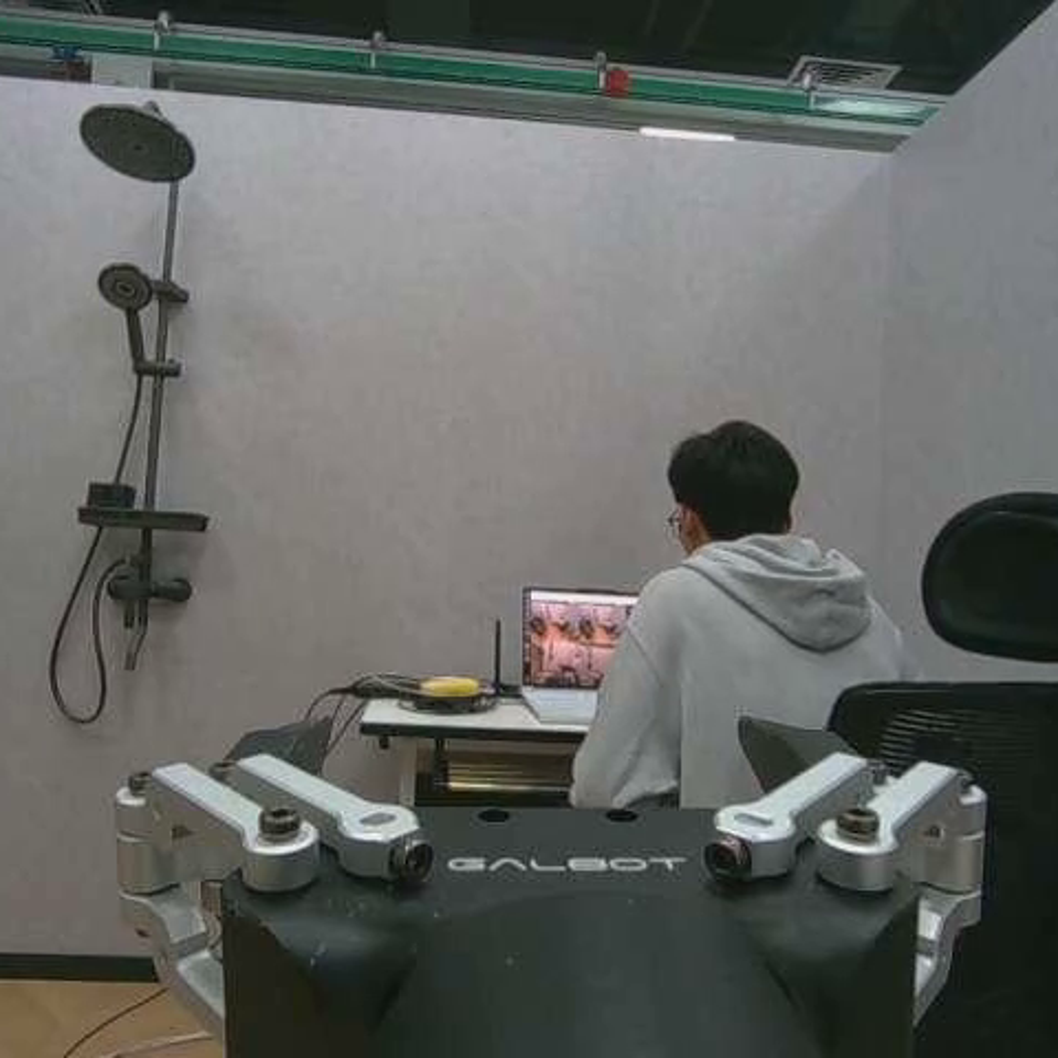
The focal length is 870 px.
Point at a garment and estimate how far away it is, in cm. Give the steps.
Pixel: (761, 627)
Edges: (574, 785), (861, 569)
Size in pixels = sqrt((861 - 574)**2 + (785 - 569)**2) = 359 px
True size ~ 46.9 cm
Distance from the camera = focal length * true size / size in pixels = 870 * 46.9 / 359 = 113.7 cm
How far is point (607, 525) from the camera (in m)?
2.070
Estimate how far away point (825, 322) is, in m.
2.110
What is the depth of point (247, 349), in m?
2.049
